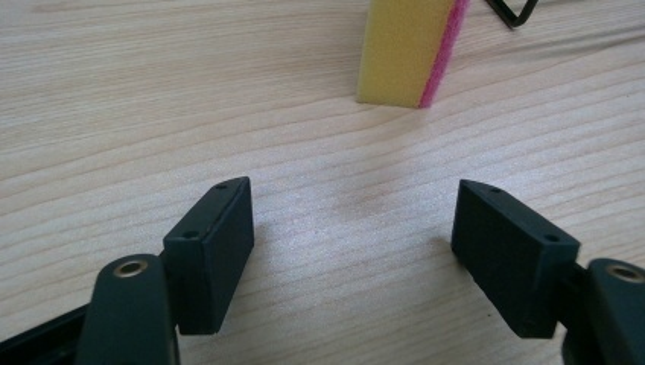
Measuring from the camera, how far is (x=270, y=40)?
15.6cm

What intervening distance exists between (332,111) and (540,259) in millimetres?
93

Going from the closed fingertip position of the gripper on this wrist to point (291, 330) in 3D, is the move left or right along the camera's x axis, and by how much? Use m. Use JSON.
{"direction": "left", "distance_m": 0.019}

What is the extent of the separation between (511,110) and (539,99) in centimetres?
1.5

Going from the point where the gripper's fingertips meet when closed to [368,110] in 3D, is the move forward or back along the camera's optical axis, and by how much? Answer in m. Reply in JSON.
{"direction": "forward", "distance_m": 0.022}

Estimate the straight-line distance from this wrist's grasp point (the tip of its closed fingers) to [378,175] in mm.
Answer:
16

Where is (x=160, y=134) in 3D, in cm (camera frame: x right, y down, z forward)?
(-6.3, -1.9, 12.8)

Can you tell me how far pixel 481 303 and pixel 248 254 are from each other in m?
0.072

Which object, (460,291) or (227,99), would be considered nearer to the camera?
(460,291)

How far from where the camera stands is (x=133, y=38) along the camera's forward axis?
0.156 metres

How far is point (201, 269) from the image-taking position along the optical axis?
64 millimetres

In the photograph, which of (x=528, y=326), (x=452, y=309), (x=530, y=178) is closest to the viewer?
(x=528, y=326)

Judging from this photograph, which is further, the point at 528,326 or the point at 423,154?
the point at 423,154

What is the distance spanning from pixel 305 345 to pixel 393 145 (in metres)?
0.077

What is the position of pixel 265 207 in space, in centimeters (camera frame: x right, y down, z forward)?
(-2.0, 0.8, 11.4)

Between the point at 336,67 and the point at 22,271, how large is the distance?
5.33 inches

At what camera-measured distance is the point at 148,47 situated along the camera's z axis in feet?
0.501

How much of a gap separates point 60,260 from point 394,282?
106mm

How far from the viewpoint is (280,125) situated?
0.431ft

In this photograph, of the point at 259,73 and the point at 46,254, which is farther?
the point at 259,73

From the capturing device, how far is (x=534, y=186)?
11.9cm

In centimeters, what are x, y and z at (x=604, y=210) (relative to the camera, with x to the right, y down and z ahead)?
(9.8, 1.0, 11.4)

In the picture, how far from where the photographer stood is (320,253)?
10.6 centimetres

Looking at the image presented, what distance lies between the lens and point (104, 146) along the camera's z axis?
0.412 feet

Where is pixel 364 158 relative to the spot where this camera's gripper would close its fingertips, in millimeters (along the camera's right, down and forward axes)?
(6, -16, 10)

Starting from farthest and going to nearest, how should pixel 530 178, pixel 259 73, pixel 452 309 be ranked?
1. pixel 259 73
2. pixel 530 178
3. pixel 452 309

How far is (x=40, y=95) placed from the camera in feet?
0.452
